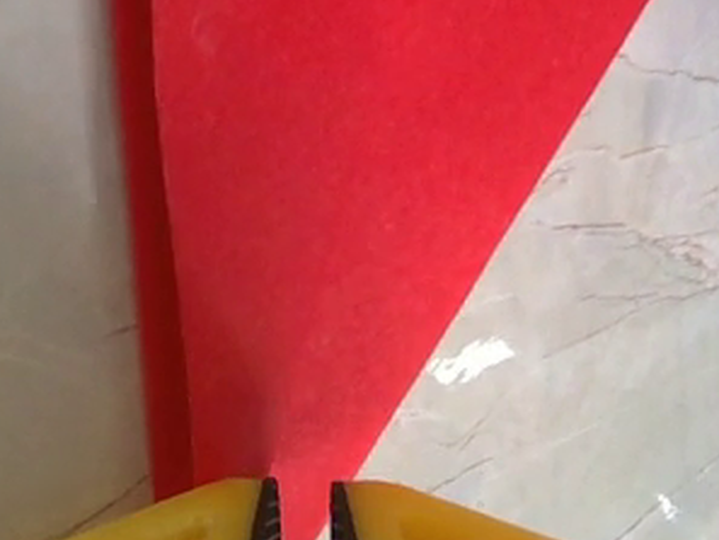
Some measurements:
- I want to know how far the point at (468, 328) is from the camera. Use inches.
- 4.8 inches
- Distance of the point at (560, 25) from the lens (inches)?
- 4.3 inches
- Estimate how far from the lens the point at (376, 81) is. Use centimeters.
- 9.2 centimeters
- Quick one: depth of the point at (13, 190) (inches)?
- 2.9 inches
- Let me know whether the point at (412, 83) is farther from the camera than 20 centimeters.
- no
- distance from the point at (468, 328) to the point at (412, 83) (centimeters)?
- 3.9 centimeters
